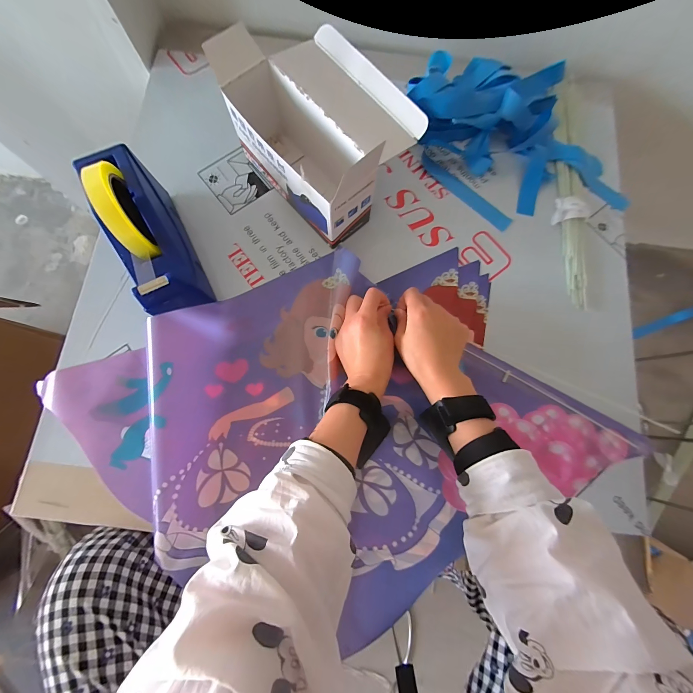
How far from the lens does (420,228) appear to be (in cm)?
45.7

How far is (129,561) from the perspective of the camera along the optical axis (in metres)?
0.334

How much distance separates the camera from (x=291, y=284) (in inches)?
17.02

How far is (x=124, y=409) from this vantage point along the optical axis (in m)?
0.383

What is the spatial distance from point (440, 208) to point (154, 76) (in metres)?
0.527

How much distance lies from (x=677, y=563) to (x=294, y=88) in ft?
4.491

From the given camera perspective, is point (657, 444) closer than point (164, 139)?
No

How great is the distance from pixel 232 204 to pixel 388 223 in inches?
9.62

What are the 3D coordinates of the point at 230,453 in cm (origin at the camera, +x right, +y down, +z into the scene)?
(-15.1, 13.8, 37.9)

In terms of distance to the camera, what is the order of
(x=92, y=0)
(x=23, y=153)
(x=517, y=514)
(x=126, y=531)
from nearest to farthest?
(x=517, y=514) < (x=126, y=531) < (x=92, y=0) < (x=23, y=153)

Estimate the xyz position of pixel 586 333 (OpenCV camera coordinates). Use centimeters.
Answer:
(35.0, -1.9, 42.7)

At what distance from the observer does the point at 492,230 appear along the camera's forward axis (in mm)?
453

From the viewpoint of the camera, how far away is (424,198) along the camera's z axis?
464mm

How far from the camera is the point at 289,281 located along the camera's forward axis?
0.433 metres

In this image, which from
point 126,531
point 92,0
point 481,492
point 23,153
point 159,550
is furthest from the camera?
point 23,153

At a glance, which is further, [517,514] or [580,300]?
[580,300]

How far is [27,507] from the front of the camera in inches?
14.37

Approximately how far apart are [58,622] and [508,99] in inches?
34.07

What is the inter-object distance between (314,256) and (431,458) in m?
0.329

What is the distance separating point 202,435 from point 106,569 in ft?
0.532

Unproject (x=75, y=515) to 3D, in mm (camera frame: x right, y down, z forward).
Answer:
(-337, 210, 364)

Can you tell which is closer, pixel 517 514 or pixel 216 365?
pixel 517 514

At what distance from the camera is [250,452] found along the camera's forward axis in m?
0.380
